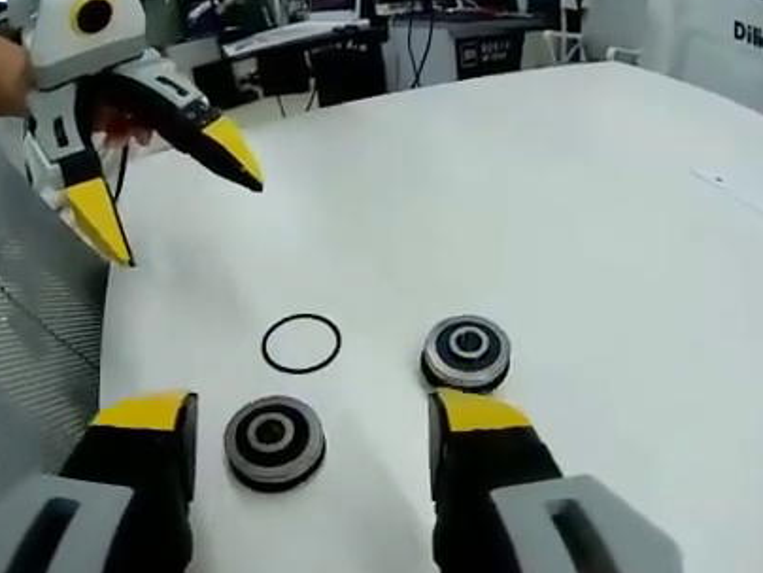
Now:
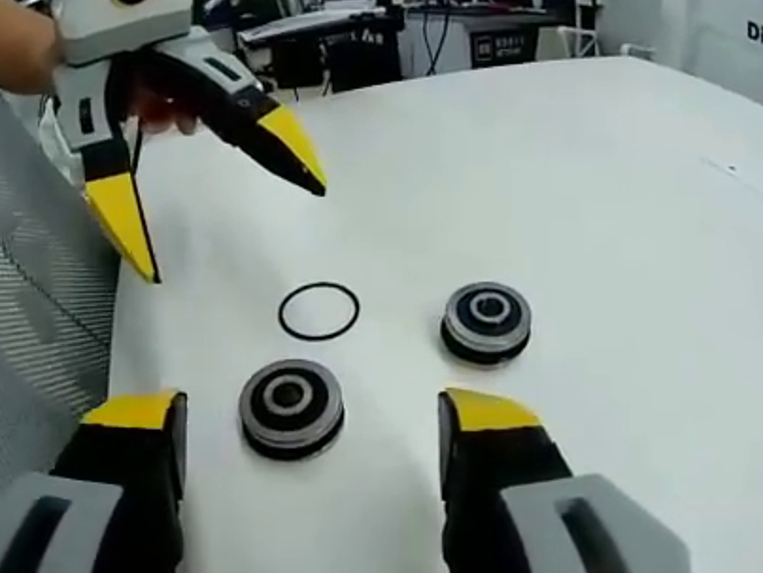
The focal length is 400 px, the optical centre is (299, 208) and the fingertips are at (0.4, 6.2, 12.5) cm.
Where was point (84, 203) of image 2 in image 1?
[67, 225]
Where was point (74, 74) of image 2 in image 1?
[46, 97]
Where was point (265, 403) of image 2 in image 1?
[249, 441]
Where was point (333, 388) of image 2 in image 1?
[314, 425]
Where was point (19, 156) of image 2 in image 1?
[1, 183]
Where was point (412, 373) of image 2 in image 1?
[393, 405]
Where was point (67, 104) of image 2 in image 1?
[42, 123]
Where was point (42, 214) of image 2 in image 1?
[25, 238]
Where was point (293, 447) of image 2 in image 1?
[277, 481]
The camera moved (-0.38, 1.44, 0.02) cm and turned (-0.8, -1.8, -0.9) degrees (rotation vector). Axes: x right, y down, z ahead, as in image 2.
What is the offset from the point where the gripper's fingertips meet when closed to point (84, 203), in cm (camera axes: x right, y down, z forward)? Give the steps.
Match in image 1: (67, 225)
Lens distortion: too large to triangulate
Estimated depth ≈ 30.4 cm
Right of the camera ≈ -18.2 cm
Down from the camera ≈ -0.4 cm
From the fingertips = (right, down, depth) - fingertips = (-18.2, -0.4, 30.4) - (0.4, 6.2, 12.5) = (-18.6, -6.6, 17.9) cm
Between the fingers? no
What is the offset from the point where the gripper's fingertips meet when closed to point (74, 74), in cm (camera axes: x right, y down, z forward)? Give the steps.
Match in image 1: (46, 97)
Lens distortion: too large to triangulate
Estimated depth ≈ 18.0 cm
Right of the camera ≈ -11.9 cm
Down from the camera ≈ -7.1 cm
From the fingertips = (right, down, depth) - fingertips = (-11.9, -7.1, 18.0) - (0.4, 6.2, 12.5) = (-12.3, -13.3, 5.5) cm
Between the fingers? no
